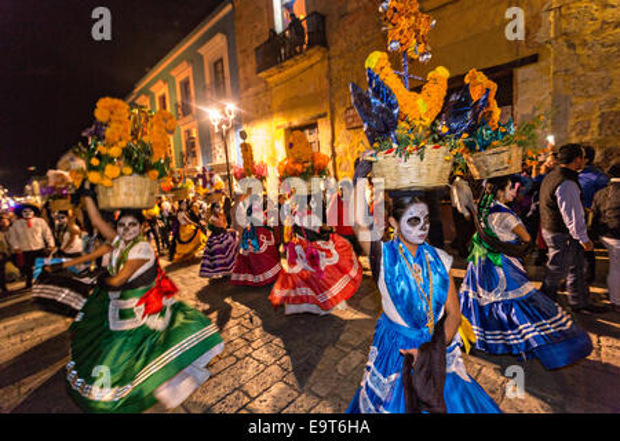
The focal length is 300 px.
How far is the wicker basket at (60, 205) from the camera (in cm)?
339.4
